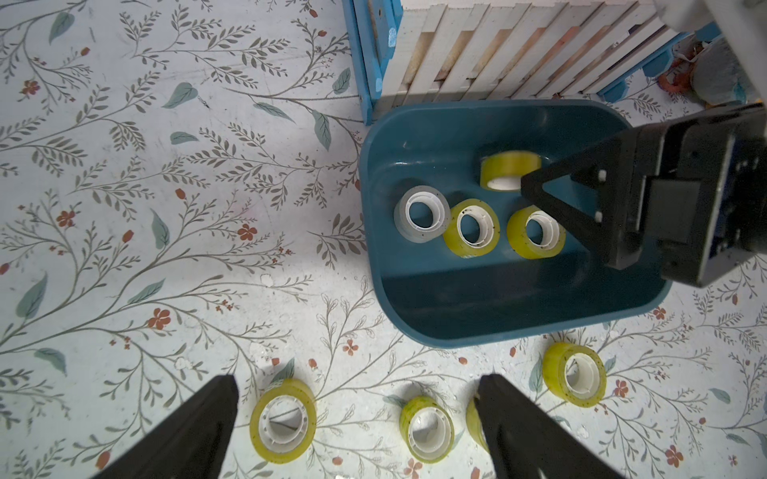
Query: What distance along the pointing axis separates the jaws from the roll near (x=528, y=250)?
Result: 15.7 cm
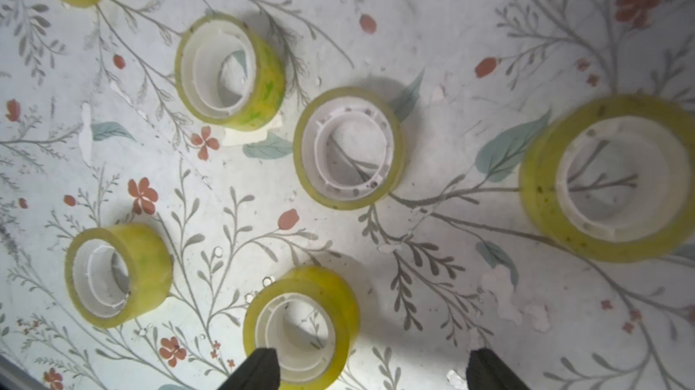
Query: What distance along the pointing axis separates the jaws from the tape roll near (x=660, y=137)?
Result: 2.3 cm
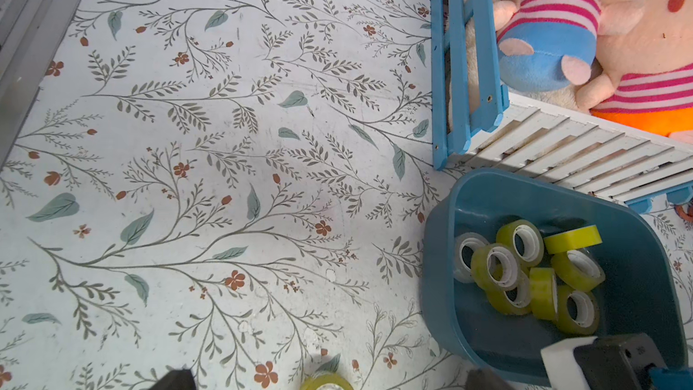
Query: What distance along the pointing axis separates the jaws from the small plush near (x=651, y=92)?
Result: 26.1 cm
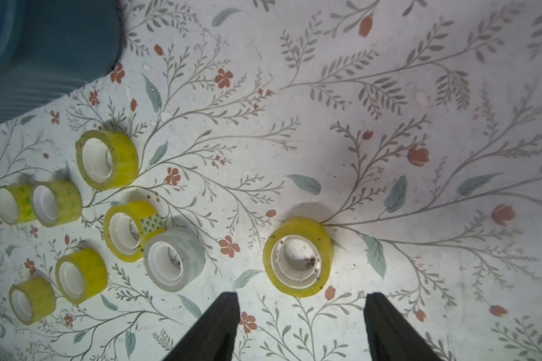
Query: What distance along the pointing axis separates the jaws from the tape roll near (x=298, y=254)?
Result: 6.3 cm
